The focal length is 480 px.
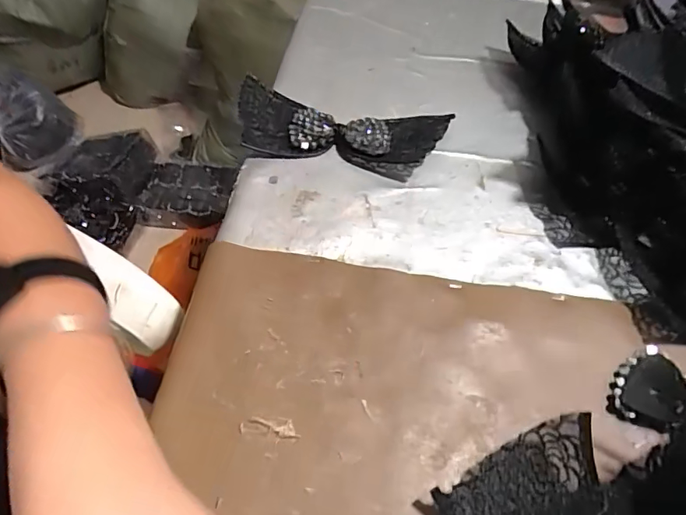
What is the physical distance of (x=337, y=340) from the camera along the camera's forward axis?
330mm

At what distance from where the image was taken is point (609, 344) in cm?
34.8

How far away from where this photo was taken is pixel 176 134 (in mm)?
1469

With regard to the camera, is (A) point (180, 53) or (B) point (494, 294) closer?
(B) point (494, 294)

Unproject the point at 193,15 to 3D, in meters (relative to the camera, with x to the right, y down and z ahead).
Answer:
(-0.440, -0.708, 1.401)

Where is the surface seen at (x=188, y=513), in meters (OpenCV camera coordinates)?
(-0.060, 0.099, 0.182)

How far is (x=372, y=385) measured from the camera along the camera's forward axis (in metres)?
0.314

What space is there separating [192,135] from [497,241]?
125.7cm

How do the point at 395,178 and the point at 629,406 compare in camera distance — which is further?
the point at 395,178

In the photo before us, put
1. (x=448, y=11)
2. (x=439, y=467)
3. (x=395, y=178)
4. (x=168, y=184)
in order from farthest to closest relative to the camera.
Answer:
(x=168, y=184) → (x=448, y=11) → (x=395, y=178) → (x=439, y=467)

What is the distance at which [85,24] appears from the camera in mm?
1341

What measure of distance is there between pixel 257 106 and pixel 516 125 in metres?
0.260

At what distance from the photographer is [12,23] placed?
125.1 centimetres

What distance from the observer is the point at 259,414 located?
0.296m

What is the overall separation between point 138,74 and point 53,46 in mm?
235

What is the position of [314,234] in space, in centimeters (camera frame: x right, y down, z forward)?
(-2.3, -1.9, 38.8)

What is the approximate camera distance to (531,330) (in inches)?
13.79

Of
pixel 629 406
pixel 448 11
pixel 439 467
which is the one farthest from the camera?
pixel 448 11

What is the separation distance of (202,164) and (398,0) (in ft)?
2.845

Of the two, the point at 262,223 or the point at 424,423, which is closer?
the point at 424,423

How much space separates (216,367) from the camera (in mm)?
313

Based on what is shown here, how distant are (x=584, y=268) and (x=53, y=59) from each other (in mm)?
1580

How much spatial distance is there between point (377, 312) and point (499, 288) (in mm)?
99
